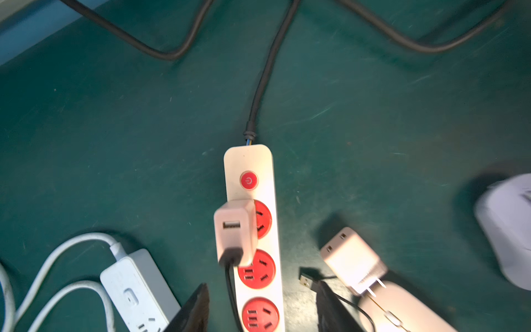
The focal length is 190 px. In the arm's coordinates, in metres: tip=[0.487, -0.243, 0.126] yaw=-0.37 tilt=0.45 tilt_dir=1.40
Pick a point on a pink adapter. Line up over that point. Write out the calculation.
Pink adapter: at (235, 230)
Going straight down, the gripper lands at: (270, 234)
Offset right in the image ≈ -0.021 m
Offset up in the image ≈ 0.018 m
Image right, in the arm's axes = (cos(yaw), sin(yaw)) = (cos(-0.37), sin(-0.37)) = (0.932, -0.362)
Image up, in the arm's axes = (-sin(yaw), cos(yaw)) = (0.362, 0.932)
Move = offset right × image right + offset up × image up = -0.021 × (0.932, -0.362) + 0.018 × (0.362, 0.932) = (-0.013, 0.024) m
Goal = tip + move = (0.487, -0.243) + (-0.013, 0.024) = (0.474, -0.219) m
Length of the move = √((-0.013)² + 0.024²) = 0.027 m
Lined up before the move (within 0.02 m)? 0.027 ≥ 0.02, so no
